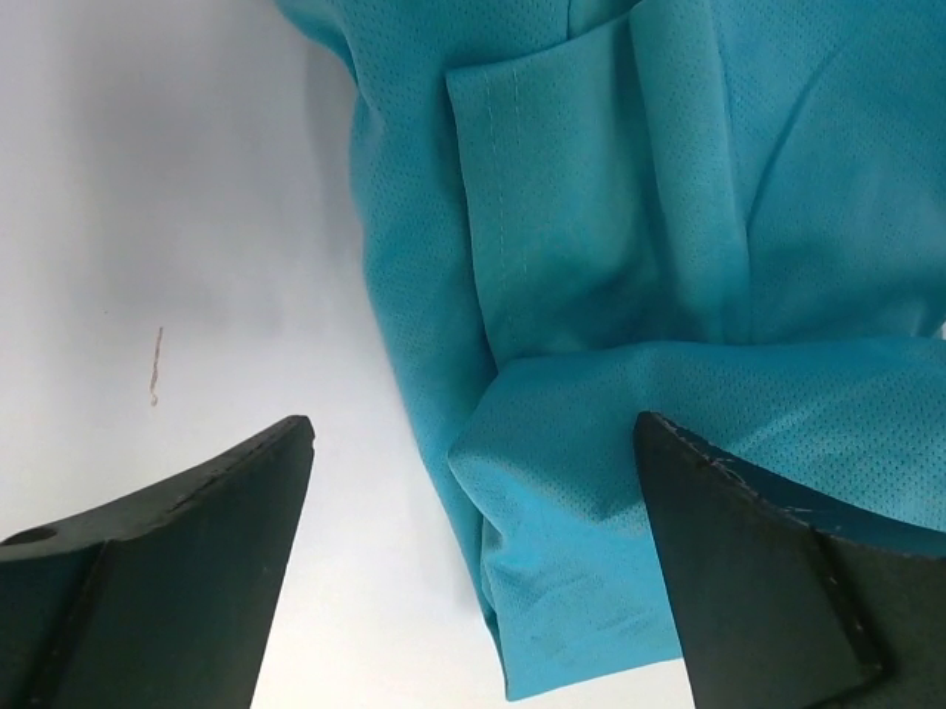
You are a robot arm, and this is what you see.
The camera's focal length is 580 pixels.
Check whether the end effector's approach axis comes within 4 centimetres of the teal cloth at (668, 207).
(a) Yes
(b) No
b
Give me the range from the camera to the teal cloth.
(a) 69.2 centimetres
(b) 7.1 centimetres
(c) 32.4 centimetres
(d) 15.2 centimetres
d
